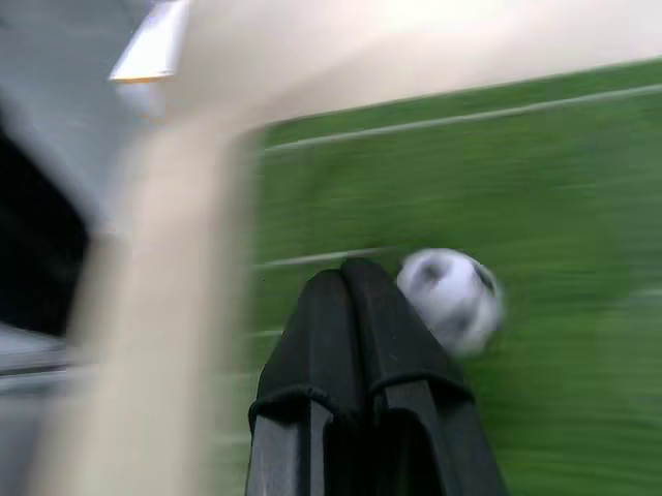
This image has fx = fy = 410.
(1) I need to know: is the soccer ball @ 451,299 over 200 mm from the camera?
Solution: No
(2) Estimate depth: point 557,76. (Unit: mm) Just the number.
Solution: 132
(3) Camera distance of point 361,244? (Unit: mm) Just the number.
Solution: 109
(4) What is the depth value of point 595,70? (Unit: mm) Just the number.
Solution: 134
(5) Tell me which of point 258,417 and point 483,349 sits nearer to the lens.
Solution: point 258,417
